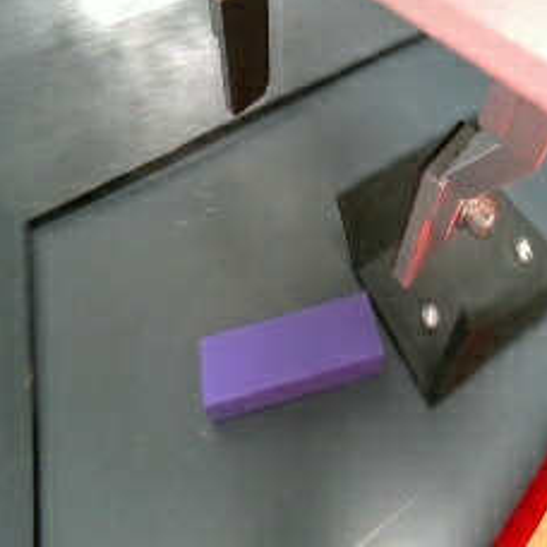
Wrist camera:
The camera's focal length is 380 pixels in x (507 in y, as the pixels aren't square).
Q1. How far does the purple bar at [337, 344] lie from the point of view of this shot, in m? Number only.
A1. 0.210

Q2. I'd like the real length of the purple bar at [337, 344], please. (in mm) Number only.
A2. 99

